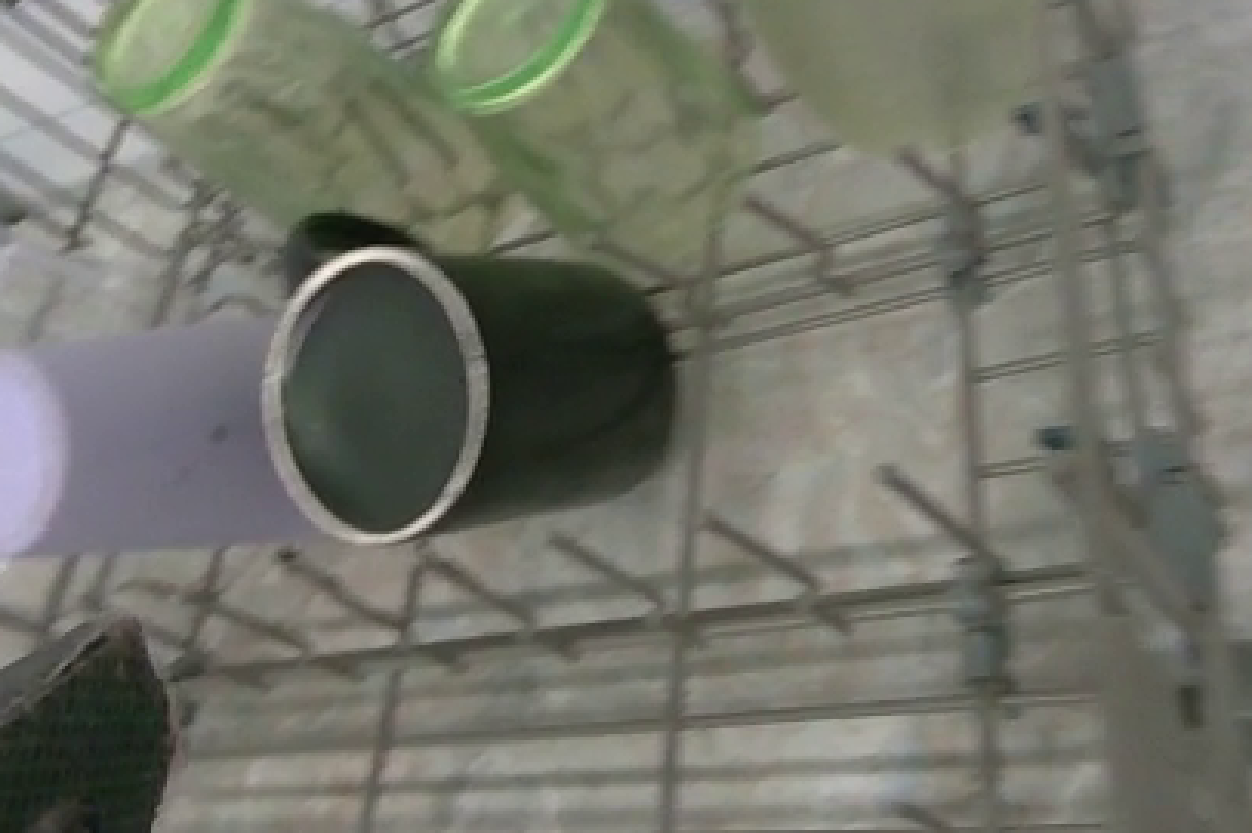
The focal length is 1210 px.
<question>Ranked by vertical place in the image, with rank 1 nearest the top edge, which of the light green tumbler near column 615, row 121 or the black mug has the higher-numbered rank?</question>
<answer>The black mug</answer>
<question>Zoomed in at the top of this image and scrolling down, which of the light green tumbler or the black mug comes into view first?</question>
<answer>The light green tumbler</answer>
